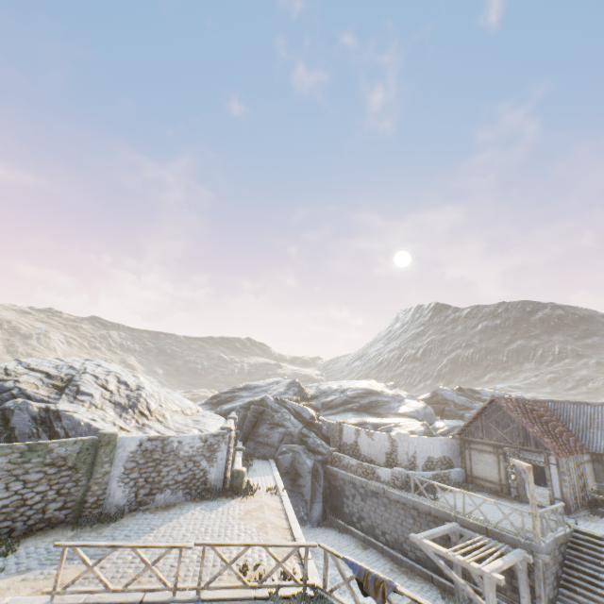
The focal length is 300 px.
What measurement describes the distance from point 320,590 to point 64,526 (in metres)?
9.80

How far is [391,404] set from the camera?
35.1 m

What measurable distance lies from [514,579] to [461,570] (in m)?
2.15

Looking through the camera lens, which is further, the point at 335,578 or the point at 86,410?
the point at 86,410

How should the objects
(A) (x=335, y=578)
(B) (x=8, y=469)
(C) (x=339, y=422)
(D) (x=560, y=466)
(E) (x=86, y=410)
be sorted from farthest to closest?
(C) (x=339, y=422)
(D) (x=560, y=466)
(E) (x=86, y=410)
(A) (x=335, y=578)
(B) (x=8, y=469)

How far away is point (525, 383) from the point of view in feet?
254

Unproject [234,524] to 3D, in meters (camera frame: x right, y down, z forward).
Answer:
(-2.77, 9.14, 12.41)

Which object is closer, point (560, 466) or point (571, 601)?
point (571, 601)

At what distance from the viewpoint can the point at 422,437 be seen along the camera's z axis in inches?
809

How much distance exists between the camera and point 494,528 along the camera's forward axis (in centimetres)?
1389

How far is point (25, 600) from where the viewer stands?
7.44 metres

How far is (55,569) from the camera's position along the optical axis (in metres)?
8.77

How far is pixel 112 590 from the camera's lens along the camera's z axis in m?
7.75

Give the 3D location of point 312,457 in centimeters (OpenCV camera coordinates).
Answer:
(85, 1214, 2361)

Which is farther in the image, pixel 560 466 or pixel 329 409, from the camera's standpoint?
pixel 329 409

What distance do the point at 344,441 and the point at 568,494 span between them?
13.4 metres

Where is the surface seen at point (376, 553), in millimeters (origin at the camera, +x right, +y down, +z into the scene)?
(4285, 14548, 17469)

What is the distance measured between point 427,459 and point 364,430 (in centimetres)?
450

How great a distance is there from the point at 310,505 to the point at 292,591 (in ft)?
46.2

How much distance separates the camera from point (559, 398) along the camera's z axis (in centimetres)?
6412

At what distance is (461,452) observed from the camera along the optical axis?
2123cm

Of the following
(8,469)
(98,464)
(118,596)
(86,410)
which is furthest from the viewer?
(86,410)

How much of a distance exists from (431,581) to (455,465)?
795cm
